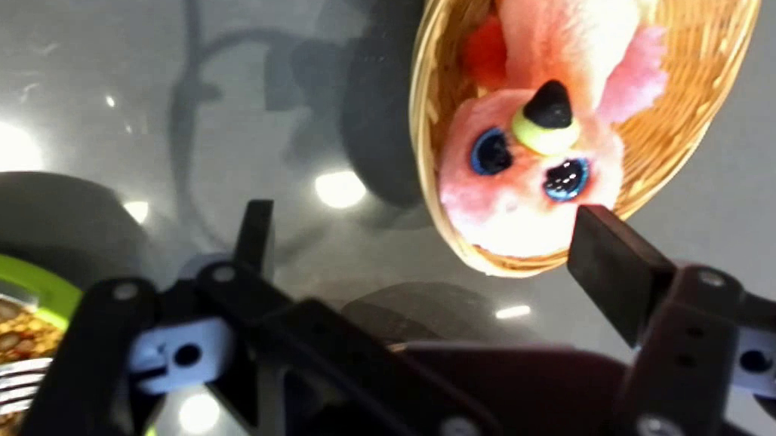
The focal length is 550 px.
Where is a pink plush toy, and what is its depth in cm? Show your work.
Pixel: (562, 50)
Opposite edges: (473, 34), (646, 108)
Size in pixels = √((646 - 473)² + (108 - 34)²) = 188 px
Real size ≈ 9.1 cm
Depth = focal length · real size / size in pixels = 550 · 9.1 / 188 = 26.6 cm
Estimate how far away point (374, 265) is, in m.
0.34
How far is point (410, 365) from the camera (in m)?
0.08
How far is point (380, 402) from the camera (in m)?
0.07
